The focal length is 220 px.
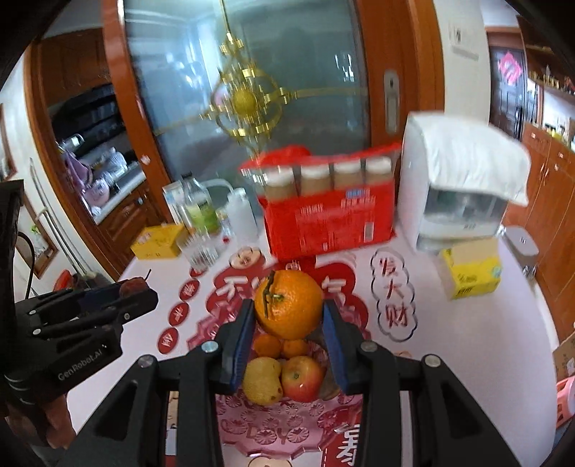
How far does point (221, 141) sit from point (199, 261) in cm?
32.7

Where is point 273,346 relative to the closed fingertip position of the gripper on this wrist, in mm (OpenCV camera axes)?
(-24, 116, 182)

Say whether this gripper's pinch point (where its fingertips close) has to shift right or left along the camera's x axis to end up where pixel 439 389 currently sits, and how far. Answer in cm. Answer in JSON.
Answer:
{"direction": "right", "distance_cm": 4.9}

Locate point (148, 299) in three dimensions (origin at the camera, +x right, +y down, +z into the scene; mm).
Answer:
(-113, 42, 148)

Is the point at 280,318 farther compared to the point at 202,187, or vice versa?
the point at 202,187

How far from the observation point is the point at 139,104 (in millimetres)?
419

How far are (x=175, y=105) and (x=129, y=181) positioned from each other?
119.4cm

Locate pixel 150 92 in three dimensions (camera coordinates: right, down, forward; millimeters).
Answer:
(-395, -443, 417)

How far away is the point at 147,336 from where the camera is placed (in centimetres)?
38.5

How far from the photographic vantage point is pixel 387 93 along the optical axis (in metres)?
0.372

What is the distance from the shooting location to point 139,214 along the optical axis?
135.4 cm

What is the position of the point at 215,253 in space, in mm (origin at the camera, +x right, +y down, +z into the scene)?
(-186, 15, 541)

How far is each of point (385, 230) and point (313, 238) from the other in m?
0.168

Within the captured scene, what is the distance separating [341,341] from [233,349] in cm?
4.4

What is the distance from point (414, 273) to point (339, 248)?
0.577 feet

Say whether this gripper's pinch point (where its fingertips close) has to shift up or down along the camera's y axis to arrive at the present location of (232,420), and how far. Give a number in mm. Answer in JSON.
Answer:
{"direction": "down", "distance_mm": 203}

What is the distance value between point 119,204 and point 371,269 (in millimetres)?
1539

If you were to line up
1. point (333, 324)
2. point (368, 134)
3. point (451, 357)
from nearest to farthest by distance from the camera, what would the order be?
1. point (333, 324)
2. point (451, 357)
3. point (368, 134)

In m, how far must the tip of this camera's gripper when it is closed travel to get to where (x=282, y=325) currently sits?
0.028

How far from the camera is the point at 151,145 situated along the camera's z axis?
1.691 ft

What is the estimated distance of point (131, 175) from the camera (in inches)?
50.53

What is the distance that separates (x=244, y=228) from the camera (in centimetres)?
54.5

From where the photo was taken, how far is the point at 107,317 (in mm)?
108

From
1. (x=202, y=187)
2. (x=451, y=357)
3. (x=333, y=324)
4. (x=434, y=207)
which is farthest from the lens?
(x=202, y=187)

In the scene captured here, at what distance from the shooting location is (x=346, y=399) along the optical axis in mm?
227

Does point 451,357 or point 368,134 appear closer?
point 451,357

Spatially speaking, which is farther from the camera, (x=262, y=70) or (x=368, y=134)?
(x=368, y=134)
